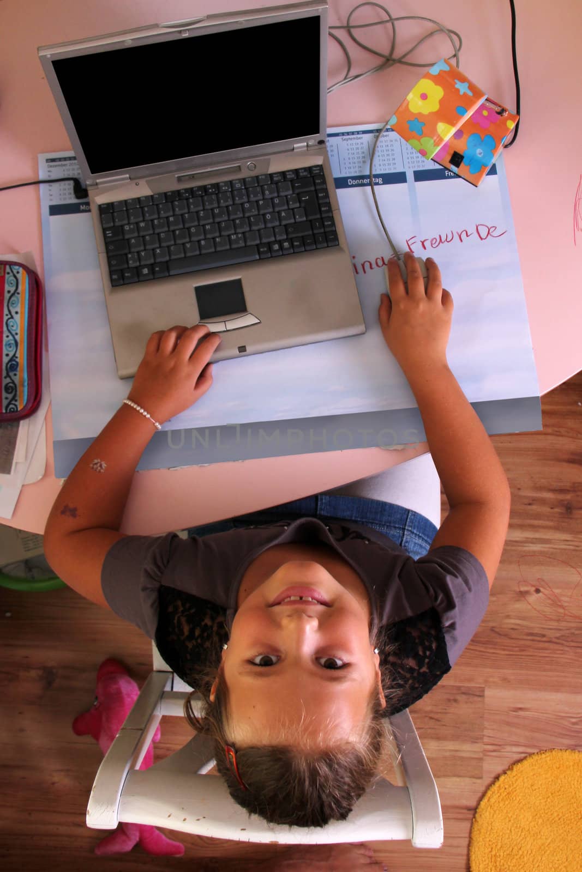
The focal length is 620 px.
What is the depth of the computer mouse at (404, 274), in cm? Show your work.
Opposite edges: (384, 274), (427, 274)
Actual size ~ 5.7 cm
Apparent size = 427 - 384 = 43 px
Depth = focal length * actual size / apparent size = 620 * 5.7 / 43 = 82.2 cm
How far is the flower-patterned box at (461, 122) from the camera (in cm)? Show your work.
Opposite edges: (411, 89), (496, 157)
Actual size ~ 14.6 cm
Apparent size = sqrt((496 - 411)**2 + (157 - 89)**2) = 109 px
Depth = focal length * actual size / apparent size = 620 * 14.6 / 109 = 83.0 cm
